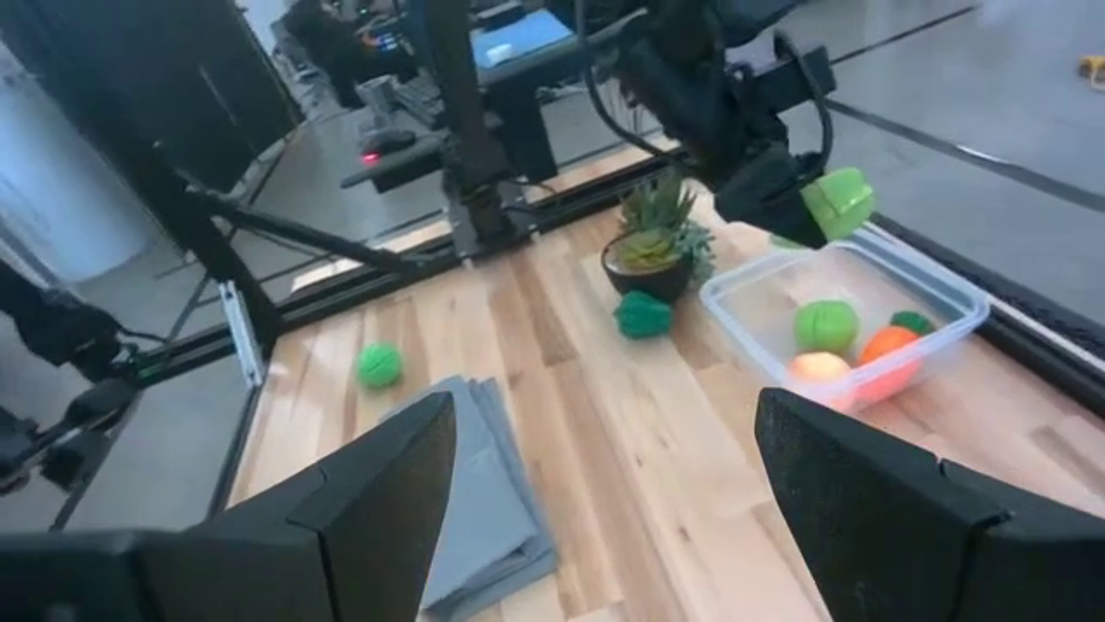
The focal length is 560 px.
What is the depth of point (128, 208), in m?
3.697
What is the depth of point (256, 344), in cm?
77.9
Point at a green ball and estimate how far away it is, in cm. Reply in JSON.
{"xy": [826, 320], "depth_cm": 48.7}
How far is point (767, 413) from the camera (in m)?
0.103
